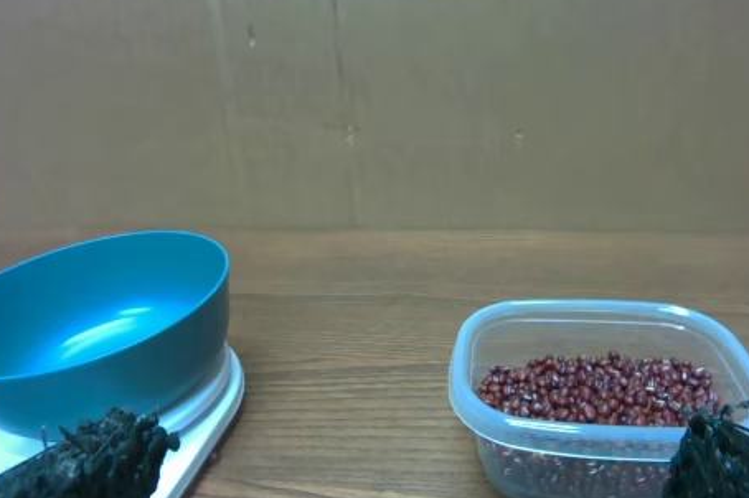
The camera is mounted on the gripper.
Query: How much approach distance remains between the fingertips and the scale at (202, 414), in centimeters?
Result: about 18.5 cm
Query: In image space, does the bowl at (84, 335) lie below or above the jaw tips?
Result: above
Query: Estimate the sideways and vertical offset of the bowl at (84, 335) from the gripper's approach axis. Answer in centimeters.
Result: 24.5 cm to the left, then 14.6 cm down
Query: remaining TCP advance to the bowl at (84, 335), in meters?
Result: about 0.247 m
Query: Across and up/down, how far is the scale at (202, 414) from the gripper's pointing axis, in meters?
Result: 0.139 m to the left, then 0.163 m down
